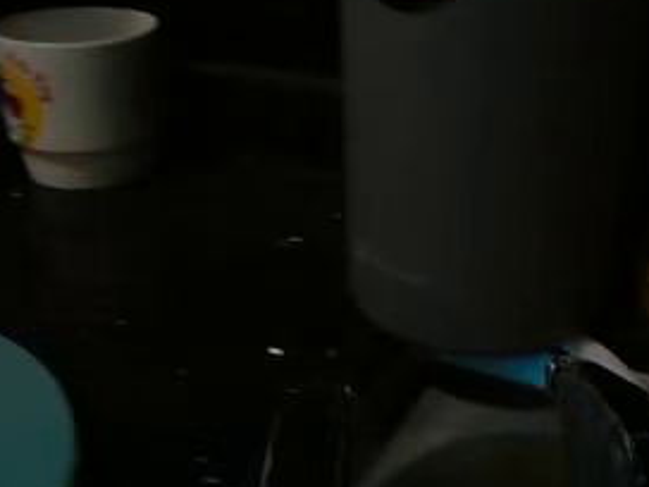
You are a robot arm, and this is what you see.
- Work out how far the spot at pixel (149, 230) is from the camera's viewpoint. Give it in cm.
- Approximately 47.1 cm.
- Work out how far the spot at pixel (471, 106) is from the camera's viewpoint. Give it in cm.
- Approximately 32.3 cm.
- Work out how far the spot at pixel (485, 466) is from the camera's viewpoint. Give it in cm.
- Approximately 36.8 cm.
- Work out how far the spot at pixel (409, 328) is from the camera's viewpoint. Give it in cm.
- Approximately 37.8 cm.
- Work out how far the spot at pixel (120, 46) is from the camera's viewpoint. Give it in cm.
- Approximately 48.6 cm.
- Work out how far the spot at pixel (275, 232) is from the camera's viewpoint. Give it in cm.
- Approximately 46.9 cm.
